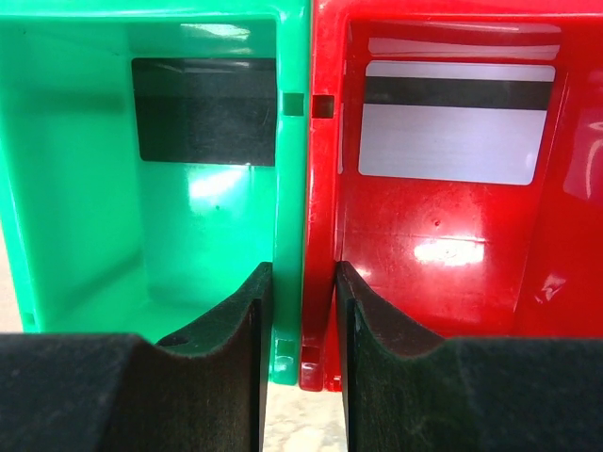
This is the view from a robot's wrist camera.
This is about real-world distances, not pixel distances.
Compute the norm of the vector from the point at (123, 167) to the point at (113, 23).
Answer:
About 90 mm apart.
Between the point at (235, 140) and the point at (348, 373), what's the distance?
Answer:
I'd say 144 mm.
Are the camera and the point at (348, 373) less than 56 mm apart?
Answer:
No
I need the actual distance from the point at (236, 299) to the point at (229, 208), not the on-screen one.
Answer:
I'd say 114 mm.
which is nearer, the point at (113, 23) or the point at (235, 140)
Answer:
the point at (113, 23)
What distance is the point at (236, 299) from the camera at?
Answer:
Maybe 102 mm.
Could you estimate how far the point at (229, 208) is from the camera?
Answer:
Depth: 209 mm.
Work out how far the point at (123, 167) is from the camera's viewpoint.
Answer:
It's 198 mm away.
